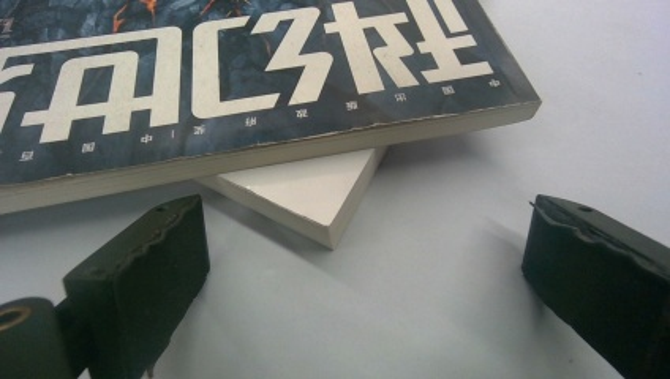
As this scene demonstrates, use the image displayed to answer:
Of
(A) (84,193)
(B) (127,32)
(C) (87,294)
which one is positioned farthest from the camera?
(B) (127,32)

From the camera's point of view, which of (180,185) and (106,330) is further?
(180,185)

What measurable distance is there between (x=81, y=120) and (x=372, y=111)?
0.076 m

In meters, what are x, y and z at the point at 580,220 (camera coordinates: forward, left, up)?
(0.070, -0.050, -0.006)

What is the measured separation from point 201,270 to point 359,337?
44mm

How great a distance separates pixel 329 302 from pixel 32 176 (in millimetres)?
79

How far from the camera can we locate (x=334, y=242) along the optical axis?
93mm

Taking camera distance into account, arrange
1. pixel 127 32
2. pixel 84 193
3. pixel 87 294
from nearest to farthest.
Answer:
1. pixel 87 294
2. pixel 84 193
3. pixel 127 32

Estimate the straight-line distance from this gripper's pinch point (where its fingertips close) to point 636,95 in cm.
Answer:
11.0

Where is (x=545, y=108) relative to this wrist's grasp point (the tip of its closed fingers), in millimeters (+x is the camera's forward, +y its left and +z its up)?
(10, -67, 36)

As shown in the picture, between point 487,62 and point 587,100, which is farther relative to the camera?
point 587,100

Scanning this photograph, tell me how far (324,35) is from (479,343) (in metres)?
0.096

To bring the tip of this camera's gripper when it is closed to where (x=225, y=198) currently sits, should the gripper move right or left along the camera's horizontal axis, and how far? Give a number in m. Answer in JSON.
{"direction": "left", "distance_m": 0.043}

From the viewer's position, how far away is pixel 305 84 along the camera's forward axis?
94 mm

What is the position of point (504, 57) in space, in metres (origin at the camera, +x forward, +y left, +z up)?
(0.097, -0.049, 0.037)

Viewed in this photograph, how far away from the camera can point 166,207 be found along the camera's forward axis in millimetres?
79

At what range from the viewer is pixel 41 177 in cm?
8.0

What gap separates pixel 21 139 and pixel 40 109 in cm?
1.0

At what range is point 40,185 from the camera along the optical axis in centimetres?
8.0

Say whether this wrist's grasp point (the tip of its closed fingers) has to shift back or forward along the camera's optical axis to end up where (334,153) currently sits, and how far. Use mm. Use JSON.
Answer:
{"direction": "back", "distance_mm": 20}

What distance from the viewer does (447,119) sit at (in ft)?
0.291

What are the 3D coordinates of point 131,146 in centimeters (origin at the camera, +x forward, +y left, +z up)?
(8.5, 5.0, 1.1)

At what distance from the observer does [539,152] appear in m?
0.114

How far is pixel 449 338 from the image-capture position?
88 millimetres

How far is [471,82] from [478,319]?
0.208 ft

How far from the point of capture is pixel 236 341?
0.289ft

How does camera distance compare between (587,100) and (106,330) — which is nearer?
(106,330)
